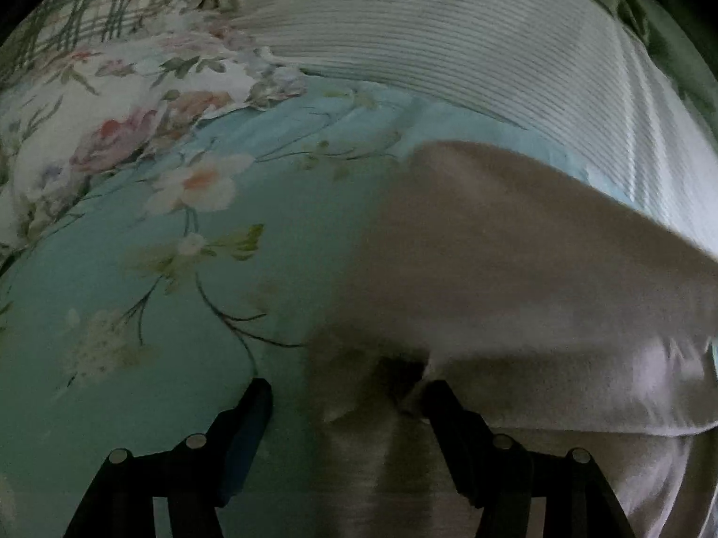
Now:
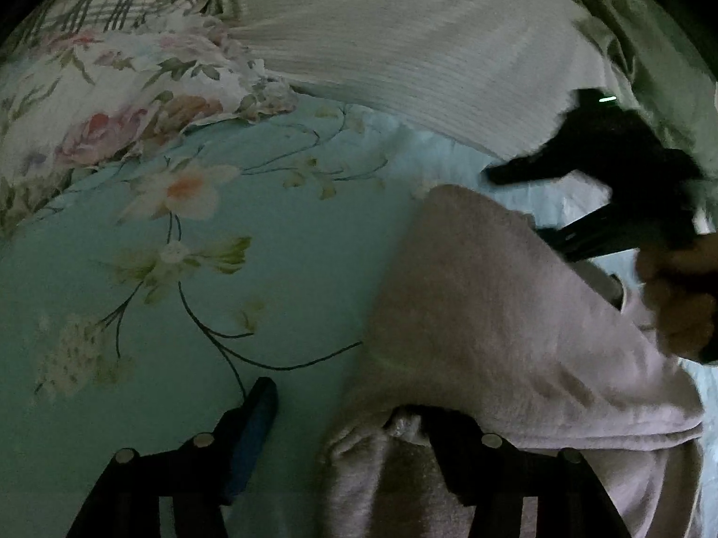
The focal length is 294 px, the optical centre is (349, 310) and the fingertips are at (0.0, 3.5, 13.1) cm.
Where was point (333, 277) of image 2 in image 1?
[346, 257]
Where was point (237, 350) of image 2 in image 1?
[252, 331]
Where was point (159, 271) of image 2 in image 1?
[177, 263]
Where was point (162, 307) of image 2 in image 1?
[181, 296]
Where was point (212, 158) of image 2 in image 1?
[226, 149]
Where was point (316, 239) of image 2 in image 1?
[329, 220]
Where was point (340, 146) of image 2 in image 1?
[351, 125]
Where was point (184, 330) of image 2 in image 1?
[201, 316]
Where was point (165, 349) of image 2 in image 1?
[185, 335]
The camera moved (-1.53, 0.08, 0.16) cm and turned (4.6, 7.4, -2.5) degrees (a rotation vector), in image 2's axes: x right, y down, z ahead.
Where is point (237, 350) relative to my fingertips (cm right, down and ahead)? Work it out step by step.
In image 1: (252, 331)
Lens distortion: small
With the camera's turn undone = (252, 331) rotated by (-4.6, -7.4, 2.5) degrees = (205, 351)
Parallax in x = 205 - 237 = -32 px
Pixels from centre = 205 - 349 = -144 px
Depth = (focal length · move right - pixels from centre · move ahead) / parallax = (294 · (-1.53) - (-144) · 0.16) / (-32) = (-449.82 - (-23.04)) / (-32) = -426.78 / (-32) = 13.3 cm
Right of the camera ≈ -5.3 cm
Down from the camera ≈ 1.9 cm
From the fingertips = (right, down, depth) - fingertips = (-5.3, 1.9, 13.3) - (0.0, 3.5, 13.1) = (-5.3, -1.6, 0.2) cm
Would the fingertips close on that exact spot? no
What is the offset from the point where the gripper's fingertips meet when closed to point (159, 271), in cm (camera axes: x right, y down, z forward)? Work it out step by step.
In image 1: (177, 263)
Lens distortion: too large to triangulate
Depth by eye ≈ 15.2 cm
Right of the camera ≈ -11.7 cm
Down from the camera ≈ -2.4 cm
From the fingertips = (right, down, depth) - fingertips = (-11.7, -2.4, 15.2) - (0.0, 3.5, 13.1) = (-11.7, -5.9, 2.1) cm
Would the fingertips close on that exact spot? no
